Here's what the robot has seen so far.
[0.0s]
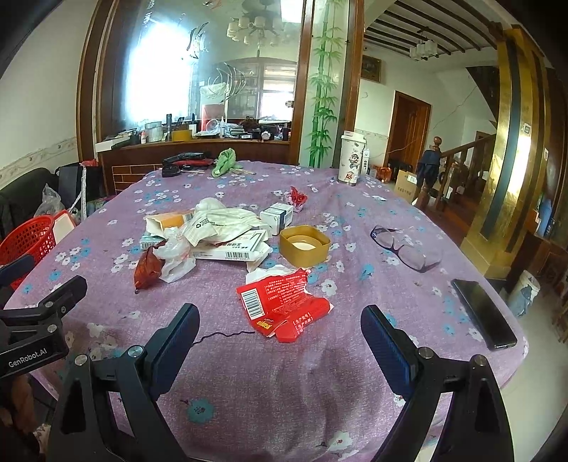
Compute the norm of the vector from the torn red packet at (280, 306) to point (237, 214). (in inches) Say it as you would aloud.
Six inches.
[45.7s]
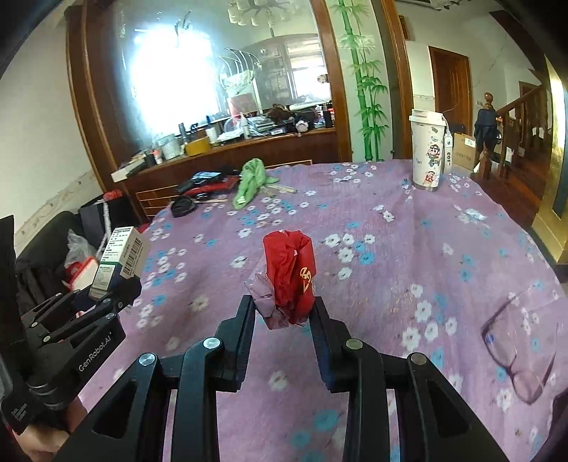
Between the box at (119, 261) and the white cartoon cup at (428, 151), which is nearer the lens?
The box.
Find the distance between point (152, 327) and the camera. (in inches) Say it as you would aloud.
Ten inches.
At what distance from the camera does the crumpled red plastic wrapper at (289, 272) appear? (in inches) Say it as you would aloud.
Four inches.
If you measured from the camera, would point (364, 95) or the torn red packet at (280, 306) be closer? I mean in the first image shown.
The torn red packet at (280, 306).
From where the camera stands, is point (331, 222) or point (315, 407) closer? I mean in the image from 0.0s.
Point (315, 407).
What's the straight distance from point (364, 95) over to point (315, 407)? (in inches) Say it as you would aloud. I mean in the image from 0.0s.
One hundred ninety-one inches.
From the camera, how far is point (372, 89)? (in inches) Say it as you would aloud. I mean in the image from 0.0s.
One hundred thirty inches.
